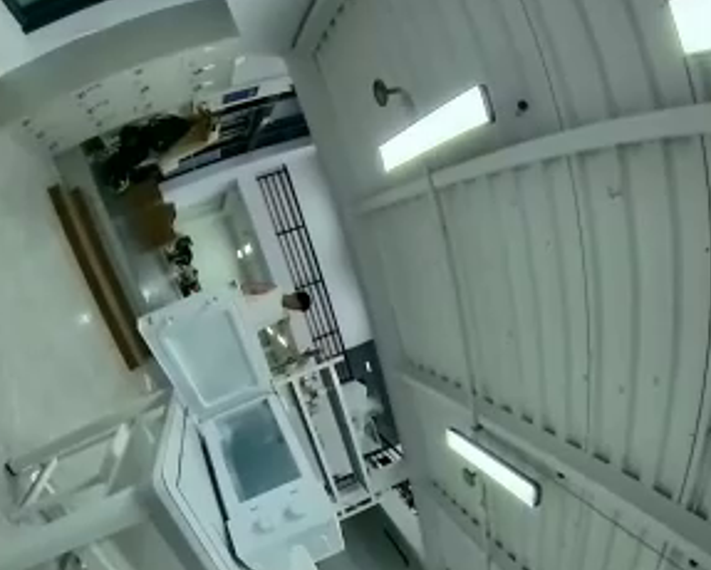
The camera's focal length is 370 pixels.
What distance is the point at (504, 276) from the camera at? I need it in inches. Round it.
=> Looks like 109 in.
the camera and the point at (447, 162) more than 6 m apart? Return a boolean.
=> false
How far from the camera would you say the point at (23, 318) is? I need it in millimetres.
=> Somewhere near 1574 mm.
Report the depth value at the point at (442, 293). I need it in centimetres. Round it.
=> The depth is 356 cm.
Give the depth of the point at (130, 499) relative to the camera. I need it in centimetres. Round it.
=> Estimated at 49 cm.
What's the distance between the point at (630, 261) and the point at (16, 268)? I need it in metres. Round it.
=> I get 3.34 m.
